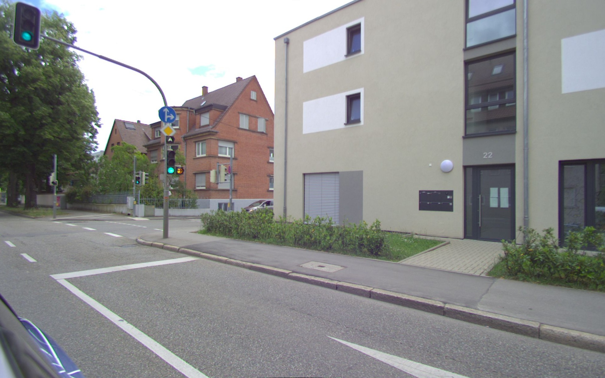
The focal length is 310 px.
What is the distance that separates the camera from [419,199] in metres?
11.3

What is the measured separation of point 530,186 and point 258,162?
24974 millimetres

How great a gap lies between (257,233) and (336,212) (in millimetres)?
4705

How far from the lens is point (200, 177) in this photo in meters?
28.4

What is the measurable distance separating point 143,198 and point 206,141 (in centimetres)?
732

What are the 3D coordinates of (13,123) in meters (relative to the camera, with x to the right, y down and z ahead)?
(-21.77, -4.77, 24.08)

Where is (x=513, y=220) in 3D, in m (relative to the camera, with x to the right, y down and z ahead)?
(6.58, 0.97, 9.57)

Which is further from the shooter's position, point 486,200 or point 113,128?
point 113,128

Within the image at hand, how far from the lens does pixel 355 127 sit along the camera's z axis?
13.1 metres

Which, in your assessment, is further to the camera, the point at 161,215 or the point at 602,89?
the point at 161,215

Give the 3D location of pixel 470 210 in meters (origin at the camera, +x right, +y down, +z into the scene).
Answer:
(5.71, 0.73, 10.39)

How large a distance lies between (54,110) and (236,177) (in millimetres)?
16312

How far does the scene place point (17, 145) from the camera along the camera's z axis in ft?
86.6

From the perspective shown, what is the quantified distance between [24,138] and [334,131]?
87.8 feet

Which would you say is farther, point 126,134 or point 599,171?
point 126,134

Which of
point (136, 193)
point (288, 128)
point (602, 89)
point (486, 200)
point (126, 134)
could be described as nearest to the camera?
point (602, 89)

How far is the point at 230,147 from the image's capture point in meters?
29.3

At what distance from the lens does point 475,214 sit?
33.5 ft

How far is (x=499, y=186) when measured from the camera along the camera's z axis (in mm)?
9878

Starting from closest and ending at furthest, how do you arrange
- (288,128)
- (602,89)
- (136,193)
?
1. (602,89)
2. (288,128)
3. (136,193)

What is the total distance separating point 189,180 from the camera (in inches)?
1165

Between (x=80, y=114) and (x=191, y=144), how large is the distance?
30.6 feet

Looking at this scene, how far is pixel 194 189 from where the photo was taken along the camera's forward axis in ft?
94.6
